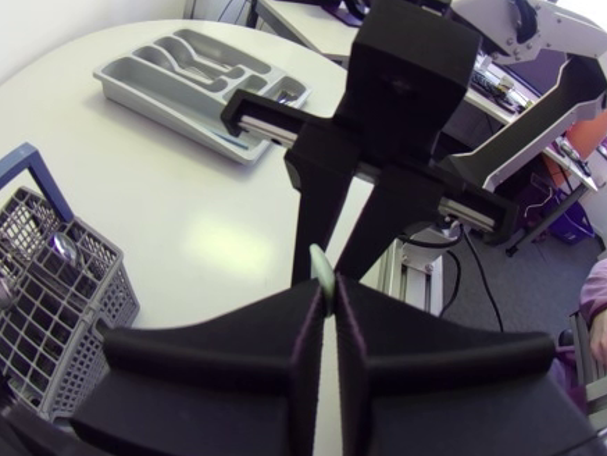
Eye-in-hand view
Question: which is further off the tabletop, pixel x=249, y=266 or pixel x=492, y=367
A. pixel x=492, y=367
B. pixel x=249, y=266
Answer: A. pixel x=492, y=367

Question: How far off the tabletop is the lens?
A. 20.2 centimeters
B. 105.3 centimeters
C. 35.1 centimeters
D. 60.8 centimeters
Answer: C. 35.1 centimeters

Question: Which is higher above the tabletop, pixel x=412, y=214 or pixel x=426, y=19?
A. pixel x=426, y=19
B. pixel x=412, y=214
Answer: A. pixel x=426, y=19

